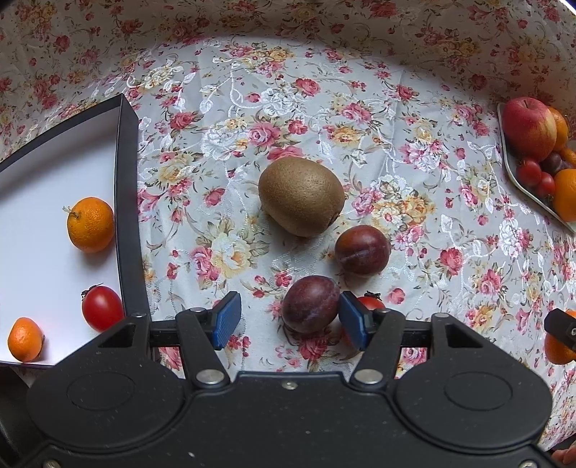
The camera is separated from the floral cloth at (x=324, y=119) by 8.7in.
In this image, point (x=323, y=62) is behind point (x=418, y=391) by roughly 7.5in.
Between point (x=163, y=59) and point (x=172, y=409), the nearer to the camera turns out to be point (x=172, y=409).
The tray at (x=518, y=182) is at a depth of 8.5in.
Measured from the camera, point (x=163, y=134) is 8.2in away.
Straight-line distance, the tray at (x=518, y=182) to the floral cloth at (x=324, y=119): 9.0in.
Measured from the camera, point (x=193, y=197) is 7.6in away.
